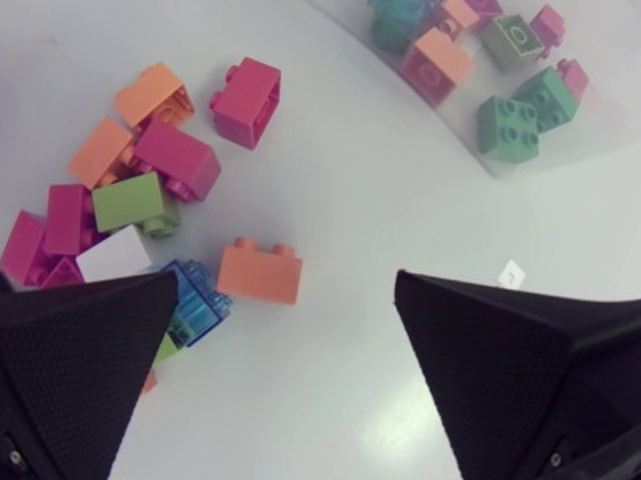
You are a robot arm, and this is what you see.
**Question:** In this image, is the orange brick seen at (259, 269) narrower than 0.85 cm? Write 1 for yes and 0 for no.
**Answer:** 0

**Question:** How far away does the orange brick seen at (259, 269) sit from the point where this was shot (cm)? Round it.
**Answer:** 14 cm

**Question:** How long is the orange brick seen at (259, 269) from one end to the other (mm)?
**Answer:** 31 mm

